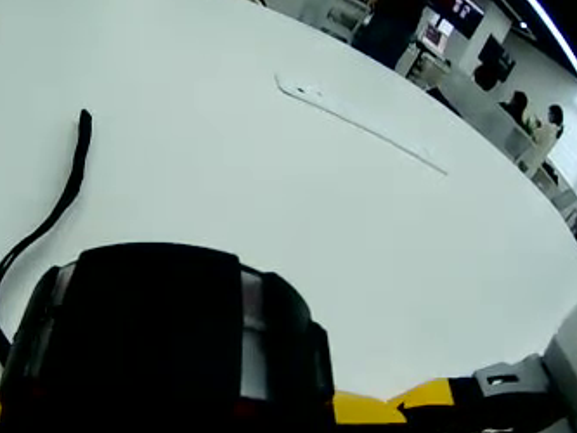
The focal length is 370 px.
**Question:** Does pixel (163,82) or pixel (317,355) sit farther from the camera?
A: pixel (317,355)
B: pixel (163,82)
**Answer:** B

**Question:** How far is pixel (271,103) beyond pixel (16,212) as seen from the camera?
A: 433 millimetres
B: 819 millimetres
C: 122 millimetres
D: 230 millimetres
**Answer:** D

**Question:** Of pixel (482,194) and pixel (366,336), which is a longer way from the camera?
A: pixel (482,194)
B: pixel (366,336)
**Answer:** A

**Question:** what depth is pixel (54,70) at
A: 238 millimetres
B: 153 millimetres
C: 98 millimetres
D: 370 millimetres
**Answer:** A

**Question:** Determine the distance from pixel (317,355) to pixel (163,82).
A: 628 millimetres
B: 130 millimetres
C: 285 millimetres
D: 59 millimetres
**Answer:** C

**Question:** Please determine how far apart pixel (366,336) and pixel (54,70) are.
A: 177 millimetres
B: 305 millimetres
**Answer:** B

